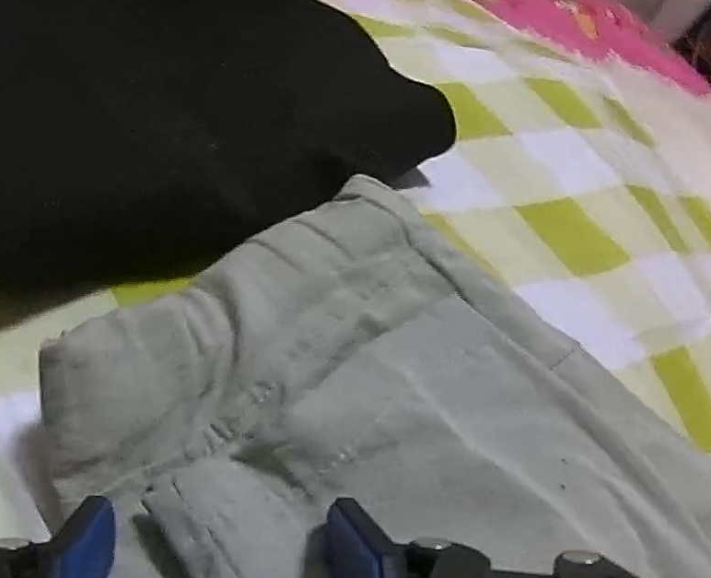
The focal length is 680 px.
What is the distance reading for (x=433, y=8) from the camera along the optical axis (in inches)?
23.37

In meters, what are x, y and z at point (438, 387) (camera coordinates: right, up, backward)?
(0.024, -0.027, -0.193)

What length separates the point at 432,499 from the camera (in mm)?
160

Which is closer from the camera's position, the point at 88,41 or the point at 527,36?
the point at 88,41

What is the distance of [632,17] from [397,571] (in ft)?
4.299

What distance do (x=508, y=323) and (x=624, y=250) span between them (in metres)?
0.171

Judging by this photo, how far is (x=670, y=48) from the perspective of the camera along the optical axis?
117.5 cm

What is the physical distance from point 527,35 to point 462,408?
0.598 meters

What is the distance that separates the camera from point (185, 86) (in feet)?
0.863

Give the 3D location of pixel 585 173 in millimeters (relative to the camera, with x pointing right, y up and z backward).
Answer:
(148, 74, -420)

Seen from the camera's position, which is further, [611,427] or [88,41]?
[88,41]

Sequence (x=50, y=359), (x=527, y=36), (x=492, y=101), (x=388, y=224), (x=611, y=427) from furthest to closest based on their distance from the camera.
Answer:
(x=527, y=36)
(x=492, y=101)
(x=388, y=224)
(x=611, y=427)
(x=50, y=359)

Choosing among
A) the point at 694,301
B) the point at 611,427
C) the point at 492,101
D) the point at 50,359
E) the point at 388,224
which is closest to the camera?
the point at 50,359

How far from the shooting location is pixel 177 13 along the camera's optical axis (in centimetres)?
28.8

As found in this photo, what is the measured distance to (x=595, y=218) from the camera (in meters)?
0.387

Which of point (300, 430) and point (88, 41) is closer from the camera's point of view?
point (300, 430)

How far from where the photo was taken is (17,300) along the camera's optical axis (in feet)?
0.662

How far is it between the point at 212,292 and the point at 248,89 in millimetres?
109

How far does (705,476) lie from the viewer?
0.220m

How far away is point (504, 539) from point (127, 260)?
148 mm

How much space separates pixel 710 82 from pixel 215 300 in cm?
203.7

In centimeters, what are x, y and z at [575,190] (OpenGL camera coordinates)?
(13.4, 6.0, -40.1)

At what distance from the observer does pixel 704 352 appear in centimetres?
35.6
